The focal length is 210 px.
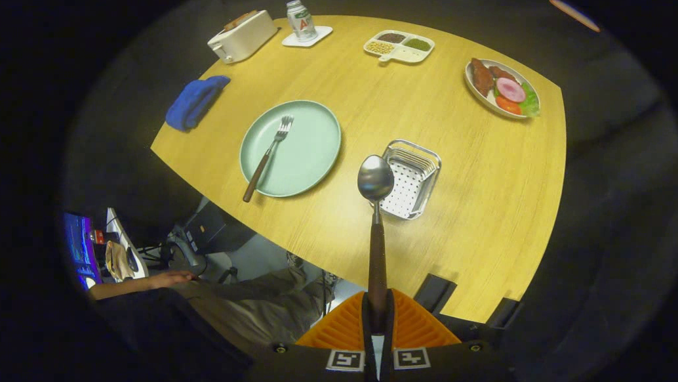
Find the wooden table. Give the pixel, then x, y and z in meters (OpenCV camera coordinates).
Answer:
(473, 226), at (0.219, 0.065, 0.298)

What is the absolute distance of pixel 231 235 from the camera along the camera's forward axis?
99.0 centimetres

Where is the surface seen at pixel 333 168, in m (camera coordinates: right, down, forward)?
(-0.010, -0.045, 0.375)

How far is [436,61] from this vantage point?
0.390 metres

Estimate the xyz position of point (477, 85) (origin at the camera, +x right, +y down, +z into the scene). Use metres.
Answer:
(0.274, -0.267, 0.331)

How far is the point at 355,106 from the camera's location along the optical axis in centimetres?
39.8

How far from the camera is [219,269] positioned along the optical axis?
119.4cm

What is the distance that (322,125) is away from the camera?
0.391 metres

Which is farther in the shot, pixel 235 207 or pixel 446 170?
pixel 235 207

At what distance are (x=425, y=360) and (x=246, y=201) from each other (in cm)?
35.7

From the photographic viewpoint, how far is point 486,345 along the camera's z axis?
0.153 feet

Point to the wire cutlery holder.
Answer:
[411,179]

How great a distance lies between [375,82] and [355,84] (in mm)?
43

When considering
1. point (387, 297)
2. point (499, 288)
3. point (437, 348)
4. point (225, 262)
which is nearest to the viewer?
point (437, 348)

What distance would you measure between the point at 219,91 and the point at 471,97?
2.093ft

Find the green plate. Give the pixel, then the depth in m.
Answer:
[306, 154], 0.387 m

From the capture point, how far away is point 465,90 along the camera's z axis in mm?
361

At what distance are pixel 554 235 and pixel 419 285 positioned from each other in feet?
0.994

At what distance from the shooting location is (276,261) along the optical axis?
1.128 metres

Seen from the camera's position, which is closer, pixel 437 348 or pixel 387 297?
pixel 437 348
